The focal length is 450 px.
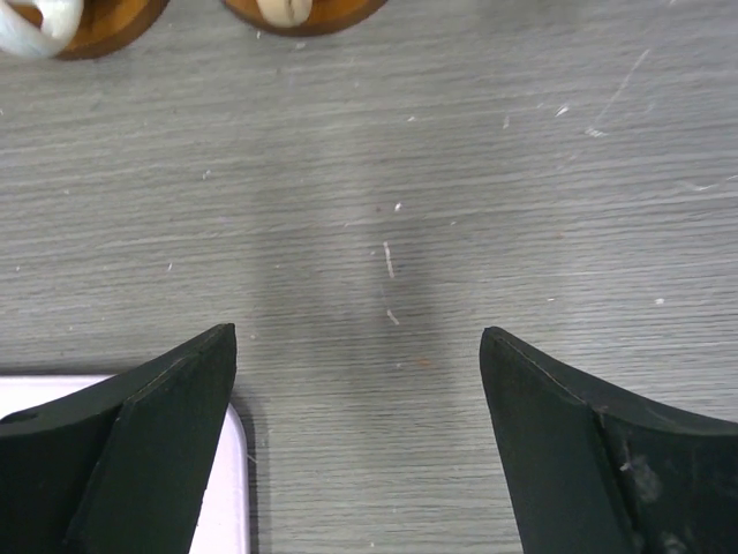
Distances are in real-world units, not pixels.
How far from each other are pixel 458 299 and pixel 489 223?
0.037 metres

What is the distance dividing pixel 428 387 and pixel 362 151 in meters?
0.113

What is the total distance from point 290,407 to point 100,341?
9.9 cm

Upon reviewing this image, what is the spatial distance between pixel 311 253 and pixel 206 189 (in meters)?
0.060

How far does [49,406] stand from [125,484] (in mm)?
20

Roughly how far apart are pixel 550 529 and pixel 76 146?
0.253 meters

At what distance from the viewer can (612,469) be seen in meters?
0.072

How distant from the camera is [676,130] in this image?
200mm

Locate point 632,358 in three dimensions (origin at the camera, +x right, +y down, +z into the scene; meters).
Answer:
(0.120, 0.034, 0.200)

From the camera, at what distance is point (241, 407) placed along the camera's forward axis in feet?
0.702

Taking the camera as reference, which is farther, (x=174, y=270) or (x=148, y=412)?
(x=174, y=270)

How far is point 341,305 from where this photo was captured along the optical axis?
0.692 feet

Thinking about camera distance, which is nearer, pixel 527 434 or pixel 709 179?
pixel 527 434

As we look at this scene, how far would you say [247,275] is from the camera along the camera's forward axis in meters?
0.215

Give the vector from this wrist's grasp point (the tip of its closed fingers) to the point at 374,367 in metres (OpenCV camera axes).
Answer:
(0.007, 0.022, 0.060)

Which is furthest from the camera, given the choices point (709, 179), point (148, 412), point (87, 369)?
point (87, 369)

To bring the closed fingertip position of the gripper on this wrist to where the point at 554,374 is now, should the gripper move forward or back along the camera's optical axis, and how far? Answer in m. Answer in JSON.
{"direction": "back", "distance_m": 0.050}

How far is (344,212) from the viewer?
0.212m

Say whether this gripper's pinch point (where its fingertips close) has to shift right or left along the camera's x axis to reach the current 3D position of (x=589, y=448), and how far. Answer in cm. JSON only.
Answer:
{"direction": "right", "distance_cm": 4.2}

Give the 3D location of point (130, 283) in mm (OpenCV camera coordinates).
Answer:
(-113, 1, 220)

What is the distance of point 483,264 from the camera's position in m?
0.206

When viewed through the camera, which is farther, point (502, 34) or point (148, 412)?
point (502, 34)

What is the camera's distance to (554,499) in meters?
0.094

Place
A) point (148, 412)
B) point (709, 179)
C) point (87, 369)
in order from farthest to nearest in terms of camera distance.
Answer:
point (87, 369), point (709, 179), point (148, 412)

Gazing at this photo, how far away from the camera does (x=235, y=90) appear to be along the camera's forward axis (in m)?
0.217

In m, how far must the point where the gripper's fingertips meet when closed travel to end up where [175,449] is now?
0.065

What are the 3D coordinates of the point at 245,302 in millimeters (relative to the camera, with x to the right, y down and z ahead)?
(-56, 10, 215)
